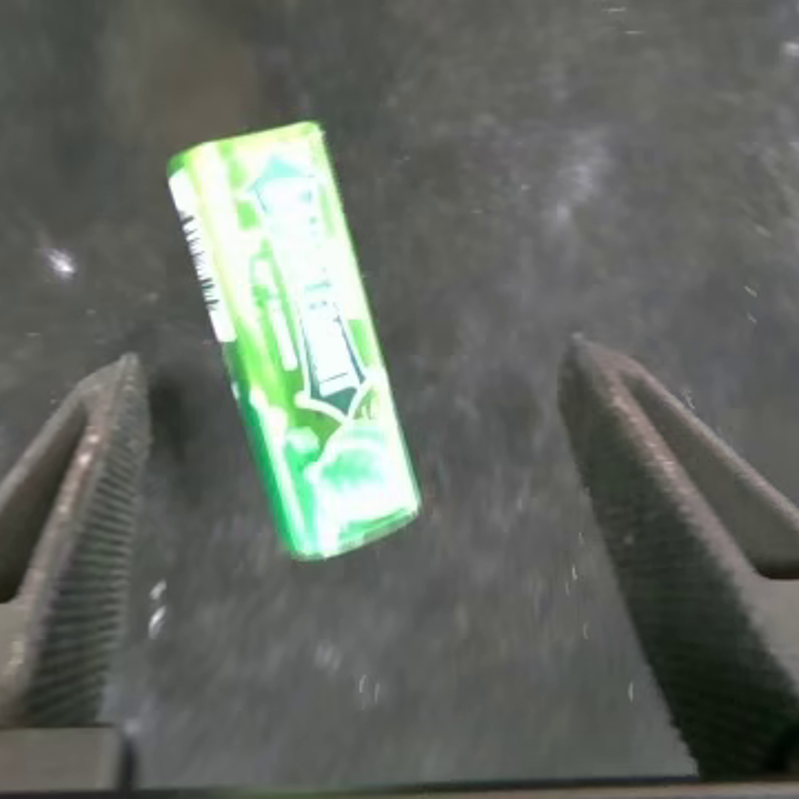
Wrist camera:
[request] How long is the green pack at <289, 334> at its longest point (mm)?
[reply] 83 mm
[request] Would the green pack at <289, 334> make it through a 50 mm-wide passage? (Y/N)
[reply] Y
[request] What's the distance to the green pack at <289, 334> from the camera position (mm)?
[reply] 137 mm
